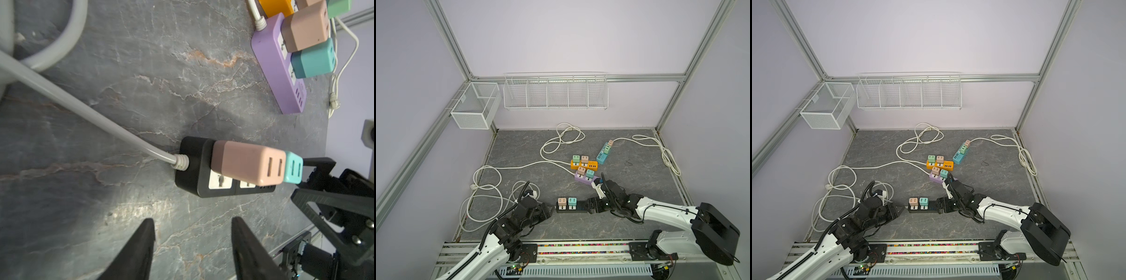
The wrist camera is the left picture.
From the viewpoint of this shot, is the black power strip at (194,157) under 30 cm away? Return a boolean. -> True
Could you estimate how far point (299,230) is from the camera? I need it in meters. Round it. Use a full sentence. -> The distance from the camera to point (299,230) is 0.41 m.
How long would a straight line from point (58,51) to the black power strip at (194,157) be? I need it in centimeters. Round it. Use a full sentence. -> A straight line from point (58,51) to the black power strip at (194,157) would be 11 cm long.
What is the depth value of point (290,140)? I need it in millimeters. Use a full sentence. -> The depth of point (290,140) is 338 mm.
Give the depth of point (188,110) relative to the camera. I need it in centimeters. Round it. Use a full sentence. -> Looking through the camera, point (188,110) is about 16 cm away.
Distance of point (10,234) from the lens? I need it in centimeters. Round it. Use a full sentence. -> Point (10,234) has a depth from the camera of 9 cm.
